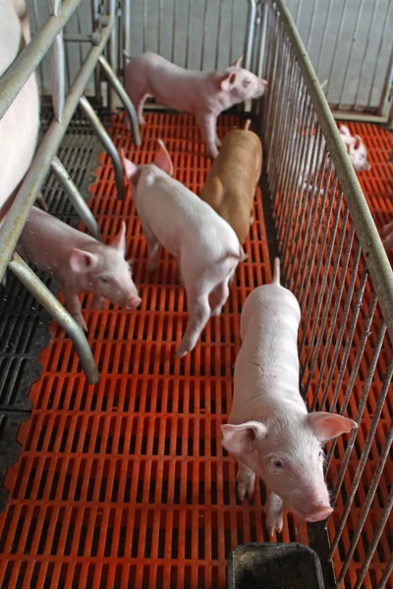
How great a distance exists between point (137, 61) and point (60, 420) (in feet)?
7.84

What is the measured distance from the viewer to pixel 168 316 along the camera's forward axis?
2.43m

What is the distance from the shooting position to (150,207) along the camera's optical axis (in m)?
2.46

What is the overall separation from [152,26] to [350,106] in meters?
2.51

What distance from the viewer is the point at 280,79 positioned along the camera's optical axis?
2939 mm

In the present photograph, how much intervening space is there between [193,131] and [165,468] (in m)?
2.43

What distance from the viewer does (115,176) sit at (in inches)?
120

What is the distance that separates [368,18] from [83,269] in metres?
5.30

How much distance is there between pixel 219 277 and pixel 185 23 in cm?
444

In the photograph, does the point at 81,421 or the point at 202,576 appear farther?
the point at 81,421

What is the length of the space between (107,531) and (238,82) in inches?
100

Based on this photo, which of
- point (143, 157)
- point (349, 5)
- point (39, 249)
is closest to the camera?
point (39, 249)

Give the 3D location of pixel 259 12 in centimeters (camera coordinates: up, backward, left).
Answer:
(171, -346, -38)

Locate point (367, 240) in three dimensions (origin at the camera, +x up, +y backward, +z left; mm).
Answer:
(131, -1375, -413)

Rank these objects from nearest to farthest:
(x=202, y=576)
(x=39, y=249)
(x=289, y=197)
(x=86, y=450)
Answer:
(x=202, y=576), (x=86, y=450), (x=39, y=249), (x=289, y=197)

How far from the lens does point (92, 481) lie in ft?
6.11

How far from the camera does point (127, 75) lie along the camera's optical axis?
3.55 m

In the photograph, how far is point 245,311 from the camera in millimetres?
2002

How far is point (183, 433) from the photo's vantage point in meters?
1.98

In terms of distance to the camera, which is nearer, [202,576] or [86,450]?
[202,576]

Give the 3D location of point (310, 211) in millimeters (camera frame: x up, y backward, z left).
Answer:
(312, -2141, -430)

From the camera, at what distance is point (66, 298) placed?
2340 mm
